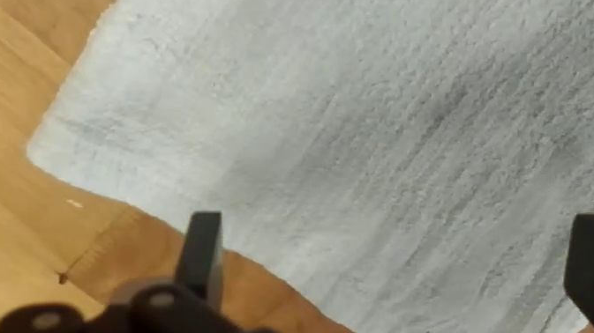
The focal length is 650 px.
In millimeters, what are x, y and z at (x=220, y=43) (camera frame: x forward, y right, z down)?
(225, -27, -43)

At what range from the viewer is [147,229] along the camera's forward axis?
26.5 centimetres

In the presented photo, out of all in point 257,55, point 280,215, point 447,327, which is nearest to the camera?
point 257,55

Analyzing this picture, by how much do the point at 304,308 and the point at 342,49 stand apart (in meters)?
0.112

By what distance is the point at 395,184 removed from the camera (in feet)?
0.826

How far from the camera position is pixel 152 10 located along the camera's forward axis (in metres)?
0.216

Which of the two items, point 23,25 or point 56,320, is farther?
point 23,25

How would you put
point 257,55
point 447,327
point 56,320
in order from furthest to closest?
point 447,327
point 257,55
point 56,320

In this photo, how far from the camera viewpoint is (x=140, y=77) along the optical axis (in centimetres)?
22.2

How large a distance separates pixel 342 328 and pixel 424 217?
2.46 inches

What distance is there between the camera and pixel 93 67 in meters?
0.217

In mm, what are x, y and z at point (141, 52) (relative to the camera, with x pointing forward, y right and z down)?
(219, -53, -39)

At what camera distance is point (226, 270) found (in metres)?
0.269

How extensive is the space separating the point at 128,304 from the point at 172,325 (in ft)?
0.038

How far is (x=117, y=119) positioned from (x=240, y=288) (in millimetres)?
91

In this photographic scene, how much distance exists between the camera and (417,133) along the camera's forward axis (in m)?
0.244

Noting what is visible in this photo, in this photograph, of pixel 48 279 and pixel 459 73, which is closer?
pixel 459 73

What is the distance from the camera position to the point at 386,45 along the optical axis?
232 millimetres

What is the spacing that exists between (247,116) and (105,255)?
3.58 inches

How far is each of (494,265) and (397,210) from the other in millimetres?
45

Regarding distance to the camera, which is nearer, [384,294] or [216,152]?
[216,152]

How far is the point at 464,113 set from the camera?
0.241 metres

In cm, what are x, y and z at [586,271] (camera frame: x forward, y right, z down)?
(15.6, 6.8, 2.5)
